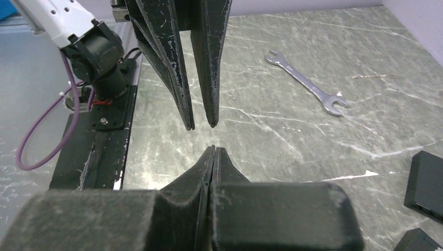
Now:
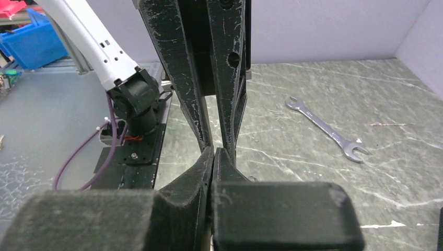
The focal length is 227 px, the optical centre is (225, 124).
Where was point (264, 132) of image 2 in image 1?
[242, 89]
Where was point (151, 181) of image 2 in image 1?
[124, 146]
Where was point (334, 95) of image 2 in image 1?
[316, 48]
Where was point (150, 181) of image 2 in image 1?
[123, 146]
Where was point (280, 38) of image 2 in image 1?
out of view
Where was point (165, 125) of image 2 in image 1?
[136, 87]
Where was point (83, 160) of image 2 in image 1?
[49, 128]
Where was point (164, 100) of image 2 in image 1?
[133, 59]
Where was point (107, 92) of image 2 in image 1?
[61, 50]
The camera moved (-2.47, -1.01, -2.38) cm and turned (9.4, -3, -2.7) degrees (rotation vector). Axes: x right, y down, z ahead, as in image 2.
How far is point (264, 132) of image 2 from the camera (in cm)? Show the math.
Same point in image 1: (242, 89)
Lens distortion: small
Without the rotation = (242, 89) rotated by (-9.4, 3, 2.7) degrees = (255, 128)
Parallax in x = 255 - 264 = -9 px, too small to triangulate
Depth ≈ 52.0 cm
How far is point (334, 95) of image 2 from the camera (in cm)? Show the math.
Same point in image 1: (316, 48)
Lens distortion: small
Without the rotation = (316, 48) rotated by (-9.4, 3, 2.7) degrees = (329, 91)
Parallax in x = 329 - 334 = -5 px, too small to triangulate
Depth ≈ 60.2 cm
